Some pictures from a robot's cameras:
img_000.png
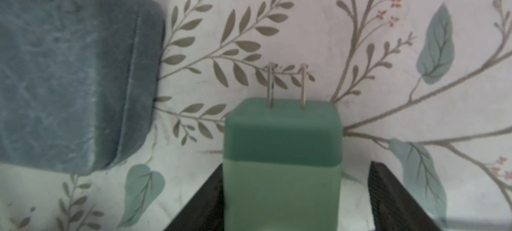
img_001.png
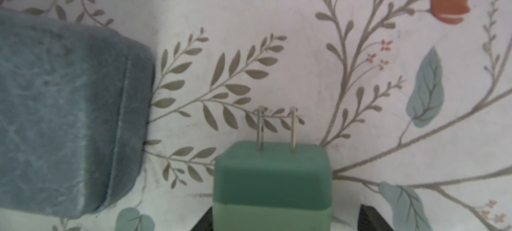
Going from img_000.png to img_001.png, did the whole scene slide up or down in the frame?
down

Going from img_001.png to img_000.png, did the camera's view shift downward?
yes

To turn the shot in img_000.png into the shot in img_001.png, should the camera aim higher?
yes

